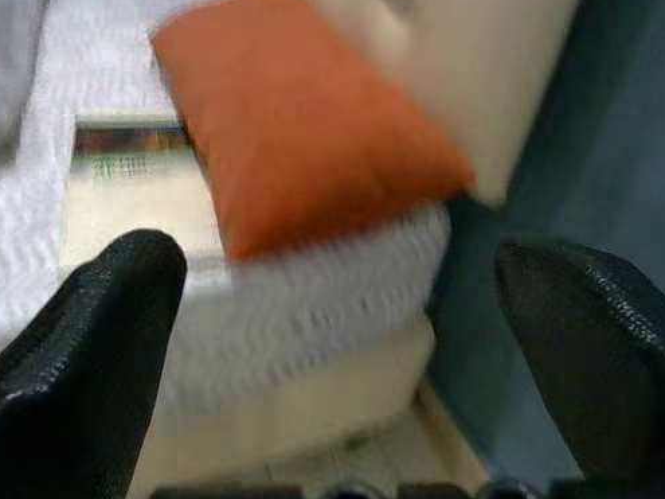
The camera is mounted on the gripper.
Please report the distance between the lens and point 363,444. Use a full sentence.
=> The estimated depth of point 363,444 from the camera is 89.7 centimetres.
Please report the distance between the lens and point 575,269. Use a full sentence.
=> The estimated depth of point 575,269 from the camera is 8.1 centimetres.
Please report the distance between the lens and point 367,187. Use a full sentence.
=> The estimated depth of point 367,187 from the camera is 49.3 centimetres.
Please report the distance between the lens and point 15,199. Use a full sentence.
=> The estimated depth of point 15,199 from the camera is 55.3 centimetres.
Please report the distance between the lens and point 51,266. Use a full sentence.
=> The estimated depth of point 51,266 from the camera is 49.7 centimetres.
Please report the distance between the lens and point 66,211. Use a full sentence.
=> The estimated depth of point 66,211 from the camera is 54.8 centimetres.
